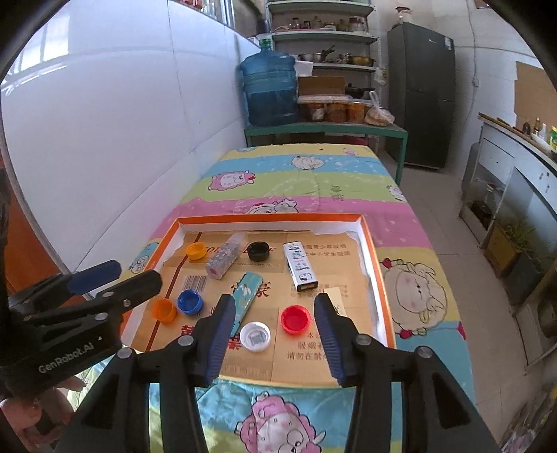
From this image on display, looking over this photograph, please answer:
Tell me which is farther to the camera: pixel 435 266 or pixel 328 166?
pixel 328 166

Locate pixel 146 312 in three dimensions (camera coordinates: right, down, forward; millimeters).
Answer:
(-175, 92, 236)

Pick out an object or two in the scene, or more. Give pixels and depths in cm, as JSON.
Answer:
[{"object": "white cap", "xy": [255, 335], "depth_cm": 20.5}, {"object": "red cap", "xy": [295, 319], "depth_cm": 21.6}, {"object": "upright white box", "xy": [299, 267], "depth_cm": 25.4}]

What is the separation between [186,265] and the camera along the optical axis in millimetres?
288

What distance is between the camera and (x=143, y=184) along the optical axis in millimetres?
346

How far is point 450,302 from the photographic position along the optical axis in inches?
7.91

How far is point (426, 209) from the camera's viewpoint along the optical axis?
119.9cm

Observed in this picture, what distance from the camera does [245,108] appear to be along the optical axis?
0.92 m

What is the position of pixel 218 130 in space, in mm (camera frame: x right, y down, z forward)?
(-206, -400, 660)

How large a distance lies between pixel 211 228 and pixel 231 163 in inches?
13.42

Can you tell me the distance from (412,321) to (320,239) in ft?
0.56

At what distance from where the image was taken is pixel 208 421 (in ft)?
0.47

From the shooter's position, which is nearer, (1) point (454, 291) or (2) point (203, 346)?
(2) point (203, 346)

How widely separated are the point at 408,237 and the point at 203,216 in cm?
33.5

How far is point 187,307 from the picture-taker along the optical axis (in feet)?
0.76

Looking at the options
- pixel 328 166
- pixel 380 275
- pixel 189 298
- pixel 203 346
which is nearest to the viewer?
pixel 203 346

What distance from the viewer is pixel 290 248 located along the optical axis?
0.929 feet

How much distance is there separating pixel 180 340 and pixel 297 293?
0.18 meters
